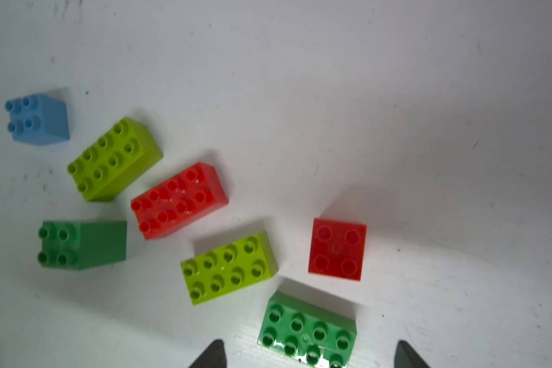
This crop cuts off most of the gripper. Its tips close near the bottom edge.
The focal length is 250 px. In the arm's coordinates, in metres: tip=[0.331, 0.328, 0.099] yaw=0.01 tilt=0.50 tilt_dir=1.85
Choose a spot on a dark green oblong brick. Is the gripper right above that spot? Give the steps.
Dark green oblong brick: at (305, 334)
Going straight down, the gripper lands at: (324, 288)
Offset right in the picture ≈ -0.010 m
Offset up in the picture ≈ -0.024 m
Picture right, in the arm's axes = (cos(yaw), sin(yaw)) = (cos(0.01), sin(0.01)) = (1.000, 0.010)
Picture up, in the arm's axes = (-sin(yaw), cos(yaw)) = (-0.010, 1.000)
Move = offset right × picture right + offset up × picture up = -0.010 × (1.000, 0.010) + (-0.024) × (-0.010, 1.000) = (-0.010, -0.024) m
Goal = tip + move = (0.331, 0.328) + (-0.010, -0.024) = (0.321, 0.304) m
Distance to move = √((-0.010)² + (-0.024)²) = 0.026 m
Lined up (within 0.02 m)? 0.026 ≥ 0.02, so no
